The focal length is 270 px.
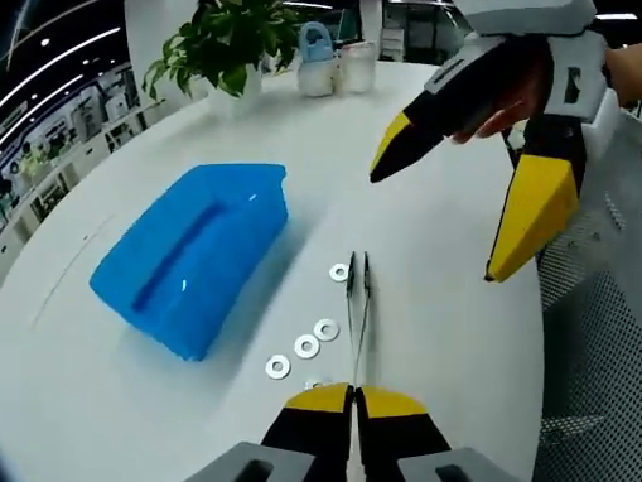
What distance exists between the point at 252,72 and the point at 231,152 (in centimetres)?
26.9

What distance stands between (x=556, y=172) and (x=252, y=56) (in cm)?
61.2

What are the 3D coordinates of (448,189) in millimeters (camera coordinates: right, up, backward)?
(137, 57, -261)

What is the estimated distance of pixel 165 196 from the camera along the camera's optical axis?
0.228 meters

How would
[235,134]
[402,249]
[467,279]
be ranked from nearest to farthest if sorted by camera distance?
[467,279], [402,249], [235,134]

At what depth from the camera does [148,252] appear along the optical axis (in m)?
0.211

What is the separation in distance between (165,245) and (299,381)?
18.2cm

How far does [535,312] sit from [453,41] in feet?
20.142

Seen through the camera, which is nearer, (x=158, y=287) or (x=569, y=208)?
(x=569, y=208)

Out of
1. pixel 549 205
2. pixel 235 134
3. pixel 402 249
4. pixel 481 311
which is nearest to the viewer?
pixel 549 205

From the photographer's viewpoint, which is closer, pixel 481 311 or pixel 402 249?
pixel 481 311

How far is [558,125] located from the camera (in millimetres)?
64

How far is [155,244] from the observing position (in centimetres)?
21.9

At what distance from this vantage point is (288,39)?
492mm

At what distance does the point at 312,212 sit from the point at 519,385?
228 millimetres

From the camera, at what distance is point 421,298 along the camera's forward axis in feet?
0.568

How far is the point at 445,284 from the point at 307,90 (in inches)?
24.04

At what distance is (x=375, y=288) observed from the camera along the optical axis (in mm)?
185

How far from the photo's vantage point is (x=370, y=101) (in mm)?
537

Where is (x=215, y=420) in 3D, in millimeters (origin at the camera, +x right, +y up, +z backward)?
(-71, -110, -129)

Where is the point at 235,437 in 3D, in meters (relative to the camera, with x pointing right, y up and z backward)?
(-0.056, -0.115, -0.121)

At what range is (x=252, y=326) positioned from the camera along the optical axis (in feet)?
0.582
